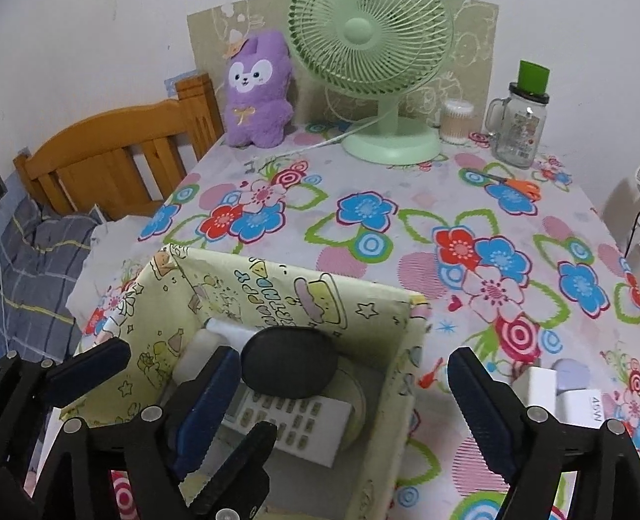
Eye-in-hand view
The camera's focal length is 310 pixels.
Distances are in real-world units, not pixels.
### Report the point-to-point distance between the spot at pixel column 528, row 310 and the spot at pixel column 265, row 437.
Approximately 275 millimeters

### Report the point-to-point distance between the spot at pixel column 324, row 156 and the spot at pixel column 376, row 255.
Approximately 239 millimeters

### Report the point-to-point distance between the spot at pixel column 556, row 216 and the spot at pixel column 127, row 408.
Approximately 541 millimeters

